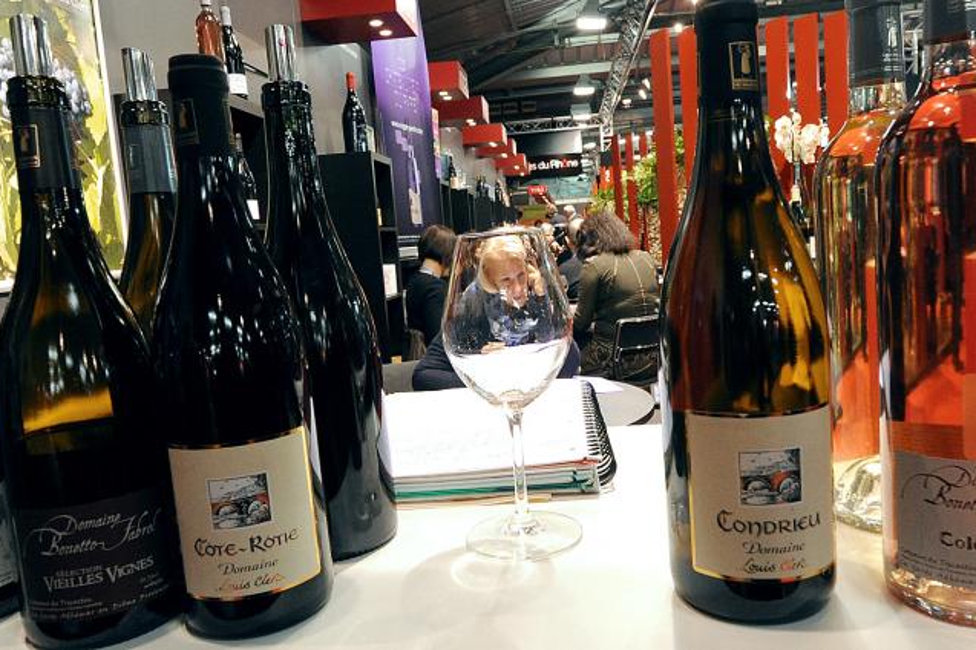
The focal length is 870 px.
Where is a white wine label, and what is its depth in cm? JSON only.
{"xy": [245, 517], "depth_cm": 43.9}
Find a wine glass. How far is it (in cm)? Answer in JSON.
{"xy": [510, 362], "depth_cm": 51.2}
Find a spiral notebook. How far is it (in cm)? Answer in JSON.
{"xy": [481, 445], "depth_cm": 65.6}
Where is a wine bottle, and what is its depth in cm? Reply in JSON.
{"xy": [742, 357], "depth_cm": 46.0}
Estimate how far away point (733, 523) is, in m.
0.426
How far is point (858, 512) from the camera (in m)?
0.532
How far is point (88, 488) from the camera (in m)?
0.464
